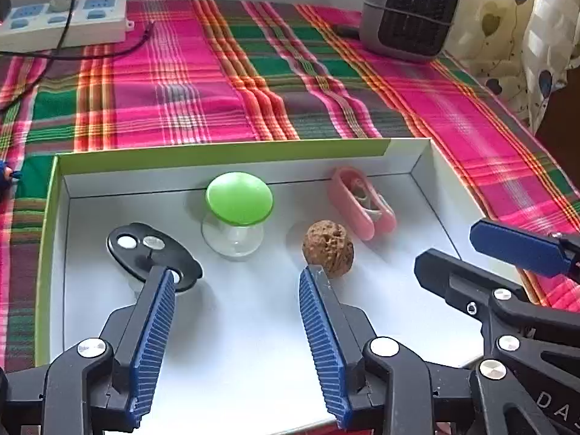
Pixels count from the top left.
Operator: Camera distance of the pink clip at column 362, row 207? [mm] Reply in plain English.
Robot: The z-distance from the camera to the pink clip at column 362, row 207 is 207 millimetres.
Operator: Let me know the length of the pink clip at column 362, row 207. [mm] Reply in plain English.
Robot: The physical length of the pink clip at column 362, row 207 comes to roughly 48 millimetres.
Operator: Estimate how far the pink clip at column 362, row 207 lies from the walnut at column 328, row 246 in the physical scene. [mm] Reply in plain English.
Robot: In the real scene, the walnut at column 328, row 246 and the pink clip at column 362, row 207 are separated by 42 millimetres, point to point.
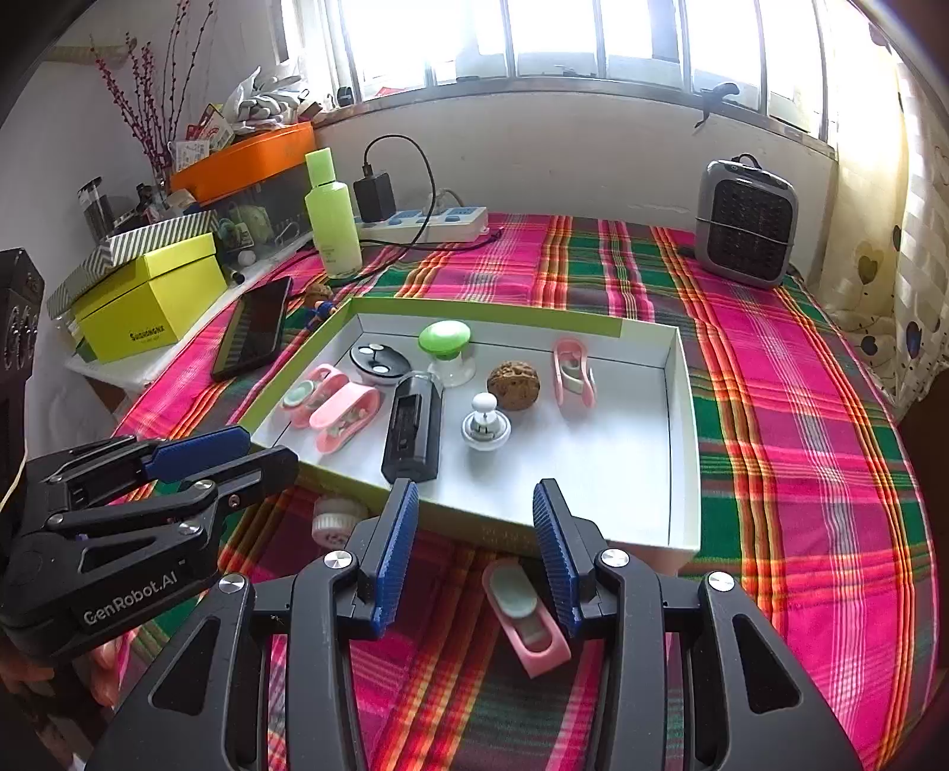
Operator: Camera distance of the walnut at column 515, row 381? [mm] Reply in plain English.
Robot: The z-distance from the camera to the walnut at column 515, row 381 is 201 millimetres.
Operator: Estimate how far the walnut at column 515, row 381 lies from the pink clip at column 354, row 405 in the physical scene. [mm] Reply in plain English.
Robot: In the real scene, the pink clip at column 354, row 405 and the walnut at column 515, row 381 are separated by 96 millimetres, point to point.
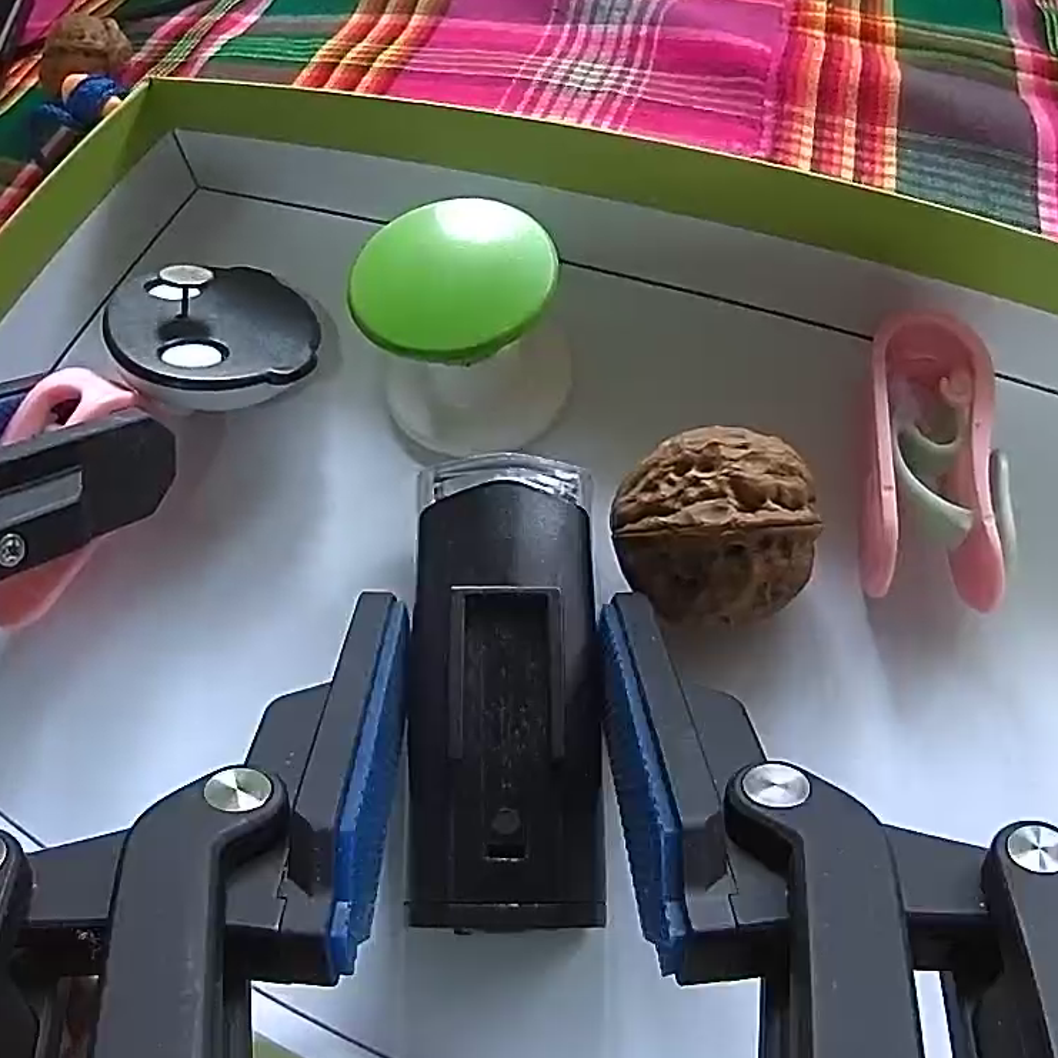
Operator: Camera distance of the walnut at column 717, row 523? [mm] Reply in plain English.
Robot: The z-distance from the camera to the walnut at column 717, row 523 is 113 millimetres.
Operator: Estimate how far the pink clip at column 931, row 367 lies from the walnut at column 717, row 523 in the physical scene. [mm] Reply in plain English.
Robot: In the real scene, the walnut at column 717, row 523 and the pink clip at column 931, row 367 are separated by 50 millimetres, point to point.
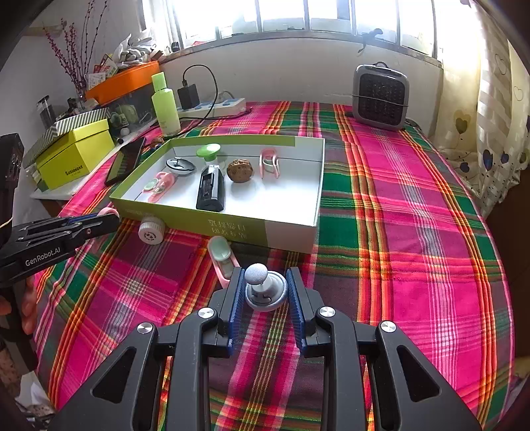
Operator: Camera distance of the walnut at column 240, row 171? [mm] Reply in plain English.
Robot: The z-distance from the camera to the walnut at column 240, row 171 is 224 millimetres.
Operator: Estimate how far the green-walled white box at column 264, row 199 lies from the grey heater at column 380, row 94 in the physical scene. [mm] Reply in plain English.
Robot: In the real scene, the grey heater at column 380, row 94 and the green-walled white box at column 264, row 199 are separated by 323 millimetres, point to point.
